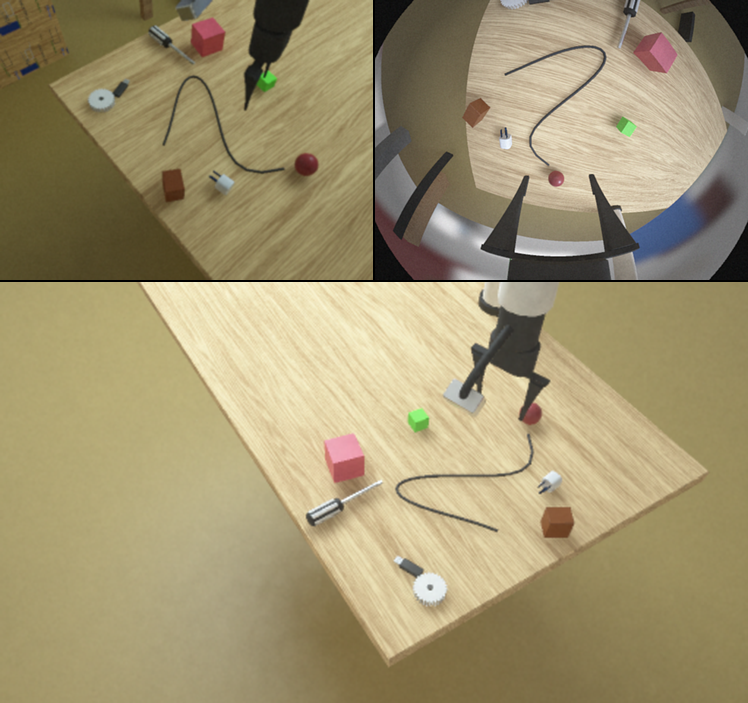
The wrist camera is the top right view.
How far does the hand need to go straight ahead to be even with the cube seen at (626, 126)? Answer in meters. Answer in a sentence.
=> The approach-axis offset between the TCP and the cube seen at (626, 126) is 0.104 m.
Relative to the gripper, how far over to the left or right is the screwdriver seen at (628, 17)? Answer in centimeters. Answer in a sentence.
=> The horizontal offset in the image from the tool tip to the screwdriver seen at (628, 17) is 12.6 cm right.
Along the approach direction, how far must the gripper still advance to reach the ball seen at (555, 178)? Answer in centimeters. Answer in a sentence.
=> The remaining forward travel before the fingers are even with the ball seen at (555, 178) is 9.9 cm.
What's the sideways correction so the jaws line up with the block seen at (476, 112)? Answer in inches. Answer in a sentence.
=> The lateral offset of the block seen at (476, 112) from the gripper fingertips is 6.1 in left.
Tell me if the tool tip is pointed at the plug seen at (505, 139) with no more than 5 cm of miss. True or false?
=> false
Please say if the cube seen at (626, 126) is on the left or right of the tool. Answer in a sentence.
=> With the gripper as reference, the cube seen at (626, 126) sits to the right.
